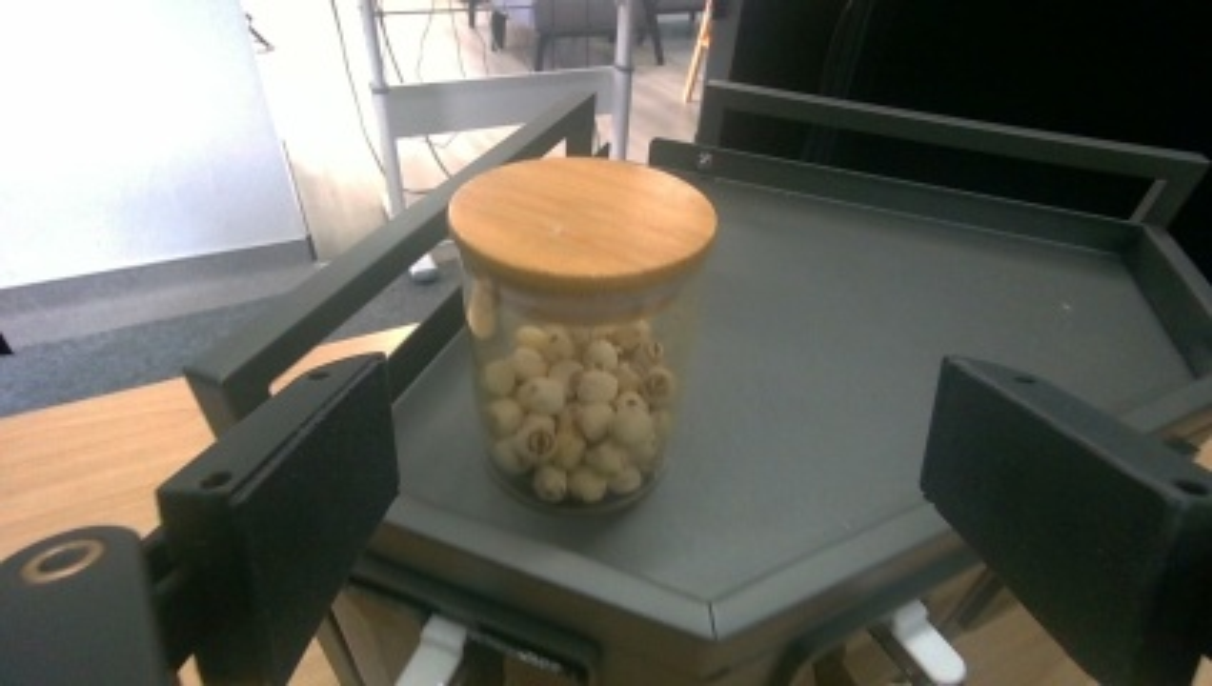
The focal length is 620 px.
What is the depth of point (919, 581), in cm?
17.3
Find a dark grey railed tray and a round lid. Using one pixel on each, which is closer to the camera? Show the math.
Dark grey railed tray: pixel (876, 275), depth ~ 29.8 cm
Round lid: pixel (567, 221), depth ~ 14.8 cm
Depths: 14.8 < 29.8
Answer: round lid
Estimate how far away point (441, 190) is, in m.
0.22
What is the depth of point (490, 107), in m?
1.76
